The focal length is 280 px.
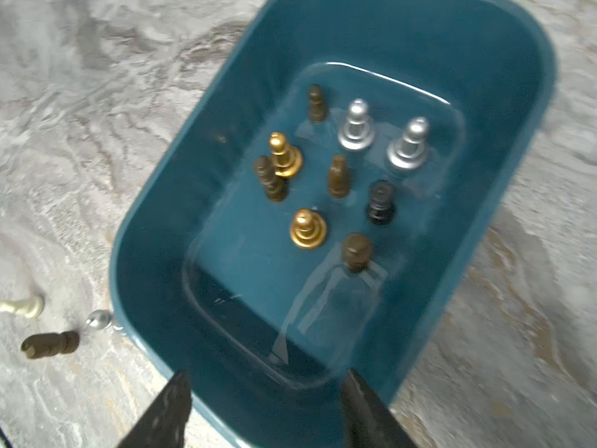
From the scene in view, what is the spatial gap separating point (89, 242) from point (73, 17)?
269 mm

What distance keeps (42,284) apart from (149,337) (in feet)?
0.563

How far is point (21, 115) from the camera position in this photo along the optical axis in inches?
11.14

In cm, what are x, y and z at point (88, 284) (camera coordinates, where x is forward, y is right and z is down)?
(22.3, -18.1, 4.8)

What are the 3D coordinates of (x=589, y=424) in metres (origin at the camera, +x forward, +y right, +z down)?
(0.165, 0.150, 0.098)

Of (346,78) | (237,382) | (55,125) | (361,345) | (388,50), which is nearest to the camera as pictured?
(237,382)

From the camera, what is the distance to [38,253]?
0.778ft

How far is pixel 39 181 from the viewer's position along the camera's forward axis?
0.844ft

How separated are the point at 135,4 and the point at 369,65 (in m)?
0.272

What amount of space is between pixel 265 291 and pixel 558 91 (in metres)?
0.235

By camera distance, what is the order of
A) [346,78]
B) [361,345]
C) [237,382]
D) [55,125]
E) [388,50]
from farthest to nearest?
[55,125], [346,78], [388,50], [361,345], [237,382]

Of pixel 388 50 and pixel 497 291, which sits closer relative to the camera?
pixel 497 291

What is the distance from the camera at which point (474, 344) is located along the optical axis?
180mm

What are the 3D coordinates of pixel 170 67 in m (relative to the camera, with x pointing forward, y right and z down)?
(0.267, -0.127, -0.144)

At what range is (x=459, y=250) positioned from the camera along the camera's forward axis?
130 mm

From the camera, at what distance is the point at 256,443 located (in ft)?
0.404

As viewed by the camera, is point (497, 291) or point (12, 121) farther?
point (12, 121)

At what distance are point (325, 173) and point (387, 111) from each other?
0.207 feet

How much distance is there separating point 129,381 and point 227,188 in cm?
15.6

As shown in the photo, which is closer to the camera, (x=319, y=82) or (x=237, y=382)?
(x=237, y=382)

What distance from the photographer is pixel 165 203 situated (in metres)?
0.174

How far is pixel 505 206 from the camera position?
0.197 metres

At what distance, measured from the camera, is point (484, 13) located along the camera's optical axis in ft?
0.536
